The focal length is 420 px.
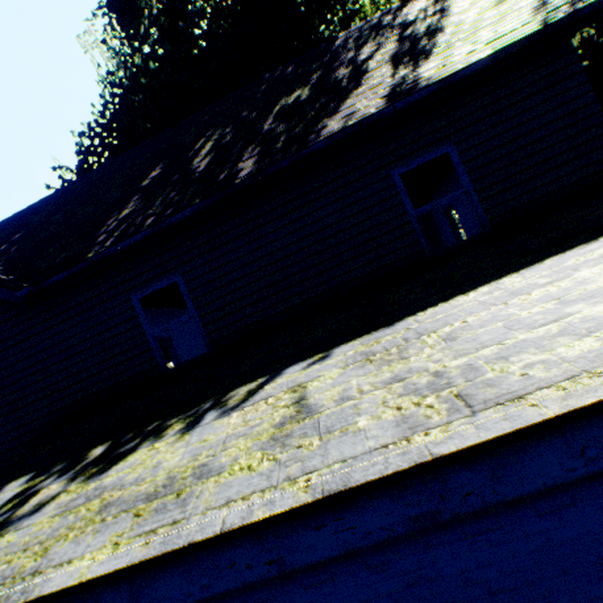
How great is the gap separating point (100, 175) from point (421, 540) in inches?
509

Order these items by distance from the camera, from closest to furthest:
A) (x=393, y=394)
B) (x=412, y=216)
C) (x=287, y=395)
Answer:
(x=393, y=394), (x=287, y=395), (x=412, y=216)

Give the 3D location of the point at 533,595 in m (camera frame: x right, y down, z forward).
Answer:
(1.17, 1.50, 2.13)

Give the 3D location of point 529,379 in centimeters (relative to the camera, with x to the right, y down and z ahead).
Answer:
(123, 44, 238)

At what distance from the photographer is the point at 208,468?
2.93m

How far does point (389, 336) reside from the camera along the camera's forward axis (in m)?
4.14

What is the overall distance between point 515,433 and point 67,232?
382 inches

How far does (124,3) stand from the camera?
22.3 meters

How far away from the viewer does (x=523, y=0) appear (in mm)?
8175

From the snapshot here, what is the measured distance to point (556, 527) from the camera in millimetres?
2132

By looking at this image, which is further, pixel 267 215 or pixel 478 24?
pixel 478 24

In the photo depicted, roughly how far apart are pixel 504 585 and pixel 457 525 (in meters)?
0.37

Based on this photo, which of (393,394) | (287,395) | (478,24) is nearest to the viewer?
(393,394)

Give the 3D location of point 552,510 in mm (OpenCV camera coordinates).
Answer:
(1243, 1049, 2136)

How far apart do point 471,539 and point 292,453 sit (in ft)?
3.53

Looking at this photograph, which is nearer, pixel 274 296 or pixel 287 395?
pixel 287 395

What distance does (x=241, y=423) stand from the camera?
3.52m

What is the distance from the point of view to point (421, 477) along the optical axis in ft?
7.01

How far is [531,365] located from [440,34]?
8.29 metres

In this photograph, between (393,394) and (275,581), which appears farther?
(393,394)

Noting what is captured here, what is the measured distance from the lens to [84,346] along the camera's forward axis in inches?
299

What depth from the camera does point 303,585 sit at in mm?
2222

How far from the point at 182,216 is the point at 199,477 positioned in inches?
203
